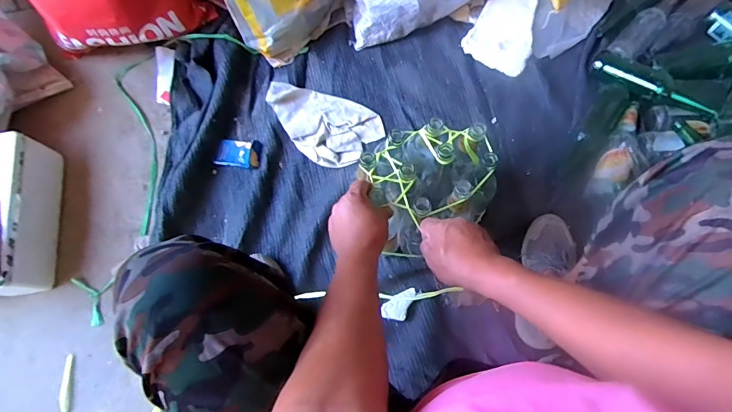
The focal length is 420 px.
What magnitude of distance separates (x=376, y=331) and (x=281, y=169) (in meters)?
0.58

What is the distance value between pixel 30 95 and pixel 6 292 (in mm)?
476

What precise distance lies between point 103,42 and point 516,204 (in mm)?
991

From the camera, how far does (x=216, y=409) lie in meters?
0.36

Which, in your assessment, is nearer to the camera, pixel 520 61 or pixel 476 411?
pixel 476 411

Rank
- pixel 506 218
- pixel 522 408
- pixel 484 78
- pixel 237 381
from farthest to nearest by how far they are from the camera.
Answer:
pixel 484 78
pixel 506 218
pixel 237 381
pixel 522 408

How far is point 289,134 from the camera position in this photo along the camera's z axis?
95.1 centimetres

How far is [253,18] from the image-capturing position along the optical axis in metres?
0.94

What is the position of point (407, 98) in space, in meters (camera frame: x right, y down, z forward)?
(0.100, -0.257, 0.984)

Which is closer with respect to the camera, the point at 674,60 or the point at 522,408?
the point at 522,408

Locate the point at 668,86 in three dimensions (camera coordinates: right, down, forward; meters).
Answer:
(0.649, -0.257, 0.874)

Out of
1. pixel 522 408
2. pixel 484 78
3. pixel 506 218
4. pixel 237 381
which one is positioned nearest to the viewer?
pixel 522 408

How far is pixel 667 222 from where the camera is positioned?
0.41 m

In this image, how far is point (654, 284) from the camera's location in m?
0.40

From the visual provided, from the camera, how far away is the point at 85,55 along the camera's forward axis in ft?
3.57

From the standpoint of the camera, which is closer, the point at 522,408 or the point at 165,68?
the point at 522,408

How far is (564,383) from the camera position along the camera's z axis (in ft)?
1.04

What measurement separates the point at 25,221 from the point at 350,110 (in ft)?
2.32

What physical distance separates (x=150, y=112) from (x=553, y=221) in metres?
0.97

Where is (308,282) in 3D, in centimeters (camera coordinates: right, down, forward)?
(-11.8, 15.8, 86.8)

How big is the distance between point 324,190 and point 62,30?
69.1cm

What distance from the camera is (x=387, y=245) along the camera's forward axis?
33.61 inches

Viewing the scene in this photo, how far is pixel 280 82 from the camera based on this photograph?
0.98 meters
